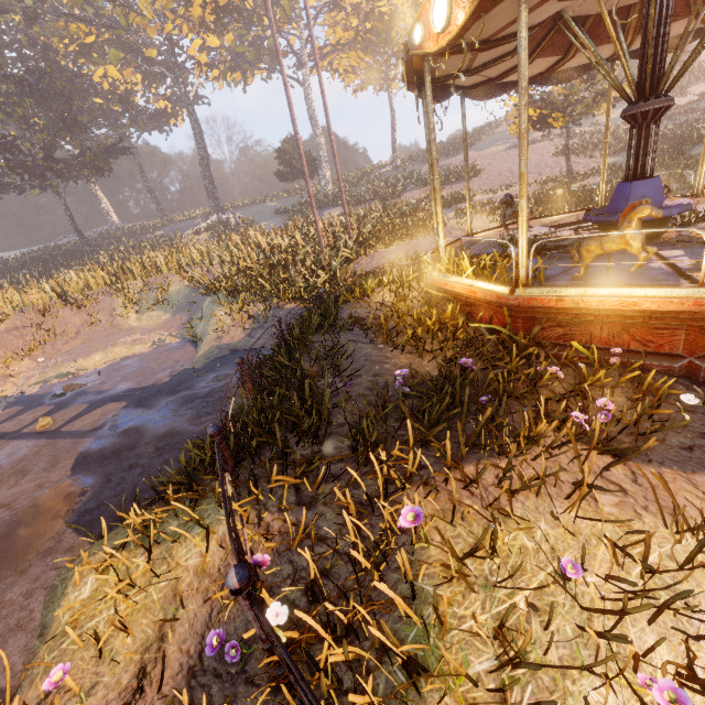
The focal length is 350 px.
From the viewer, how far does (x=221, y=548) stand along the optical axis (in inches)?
136

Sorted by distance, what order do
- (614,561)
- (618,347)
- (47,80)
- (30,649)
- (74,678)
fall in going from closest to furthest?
(614,561)
(74,678)
(30,649)
(618,347)
(47,80)

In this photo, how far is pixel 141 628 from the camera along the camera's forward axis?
129 inches

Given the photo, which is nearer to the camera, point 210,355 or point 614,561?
point 614,561

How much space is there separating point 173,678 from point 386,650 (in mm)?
1998

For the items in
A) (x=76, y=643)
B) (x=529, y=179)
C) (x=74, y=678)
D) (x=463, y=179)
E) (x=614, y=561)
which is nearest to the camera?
(x=614, y=561)

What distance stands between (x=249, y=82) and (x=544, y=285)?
2099 inches

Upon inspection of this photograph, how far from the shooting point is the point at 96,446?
696cm

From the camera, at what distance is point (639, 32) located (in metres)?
6.95

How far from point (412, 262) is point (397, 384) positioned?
26.5 ft

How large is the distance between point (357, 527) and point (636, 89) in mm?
8151

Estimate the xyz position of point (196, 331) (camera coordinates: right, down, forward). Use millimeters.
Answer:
(-5548, -765, 12547)

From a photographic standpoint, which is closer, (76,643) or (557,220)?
(76,643)

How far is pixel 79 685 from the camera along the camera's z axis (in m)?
2.98

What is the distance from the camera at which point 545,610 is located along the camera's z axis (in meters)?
2.15

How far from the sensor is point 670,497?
2.92 m

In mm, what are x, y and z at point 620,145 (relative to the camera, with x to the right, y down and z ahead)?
(17097, -13165, 22469)

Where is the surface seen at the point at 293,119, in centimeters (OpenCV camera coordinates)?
(-185, -733, 1109)

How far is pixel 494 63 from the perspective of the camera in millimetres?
6430

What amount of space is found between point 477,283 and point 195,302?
12.1 metres

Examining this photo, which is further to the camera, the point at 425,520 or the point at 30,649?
the point at 30,649

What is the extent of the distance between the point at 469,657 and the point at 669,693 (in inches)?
36.3

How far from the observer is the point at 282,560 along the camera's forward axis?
126 inches
